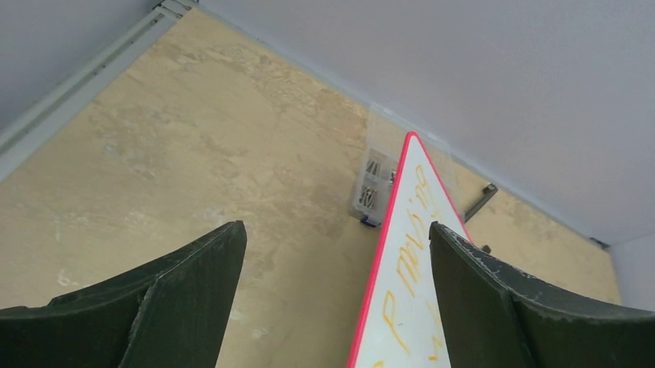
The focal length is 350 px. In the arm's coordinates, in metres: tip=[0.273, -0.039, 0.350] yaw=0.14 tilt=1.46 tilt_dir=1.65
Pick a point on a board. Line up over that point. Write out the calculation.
Board: pixel (398, 337)
Going straight down, the gripper lands at: (213, 347)
Gap right in the image ≈ 0.153 m
Gap up in the image ≈ 0.000 m
Image right, in the arm's axes = (cos(yaw), sin(yaw)) = (cos(0.14), sin(0.14)) = (0.990, 0.140)
Image up, in the arm's axes = (-sin(yaw), cos(yaw)) = (-0.140, 0.990)
Move = gap right × image right + gap up × image up = 0.153 × (0.990, 0.140) + 0.000 × (-0.140, 0.990) = (0.151, 0.021) m
Goal = tip + move = (0.273, -0.039) + (0.151, 0.021) = (0.424, -0.018) m
Distance to move = √(0.151² + 0.021²) = 0.152 m
Lined up to begin with (within 0.02 m)? 0.152 ≥ 0.02, so no
